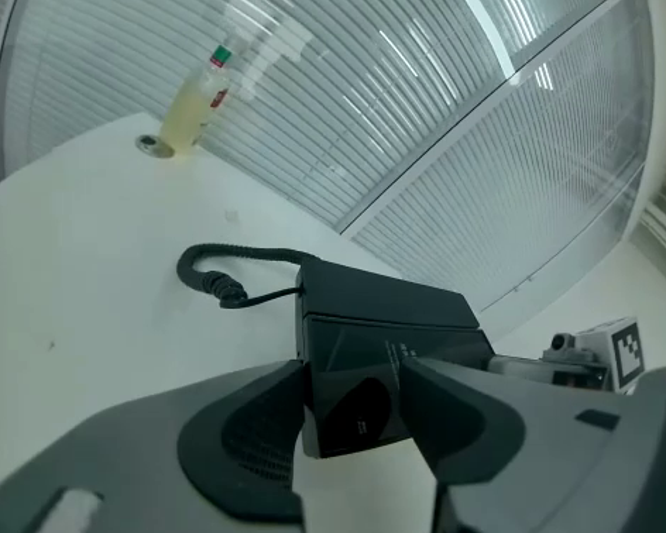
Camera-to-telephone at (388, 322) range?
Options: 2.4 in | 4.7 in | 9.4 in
4.7 in
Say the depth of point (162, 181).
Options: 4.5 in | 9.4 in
9.4 in
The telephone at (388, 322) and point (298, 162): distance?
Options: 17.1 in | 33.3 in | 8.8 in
17.1 in
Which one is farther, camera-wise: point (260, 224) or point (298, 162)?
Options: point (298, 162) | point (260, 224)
point (298, 162)
